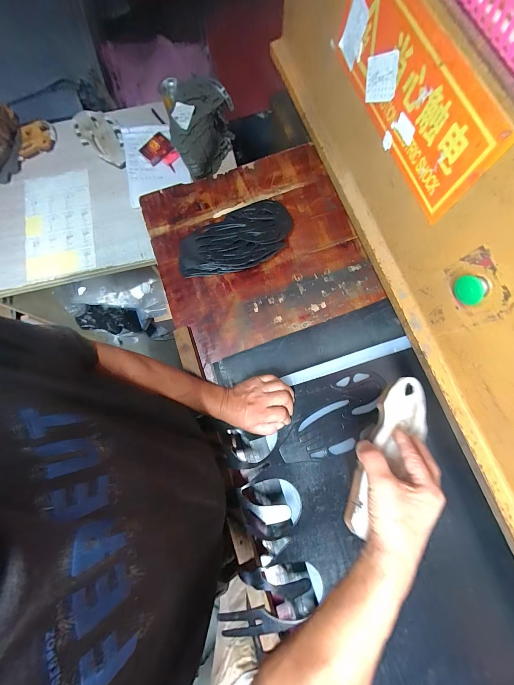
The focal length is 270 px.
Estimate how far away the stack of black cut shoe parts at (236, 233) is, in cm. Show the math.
Opposite edges: (178, 265), (293, 220)
Physical span ~ 27.2 cm
Span in the image = sqrt((293 - 178)**2 + (265 - 220)**2) = 123 px
Depth = focal length * physical span / span in the image = 270 * 27.2 / 123 = 59.7 cm
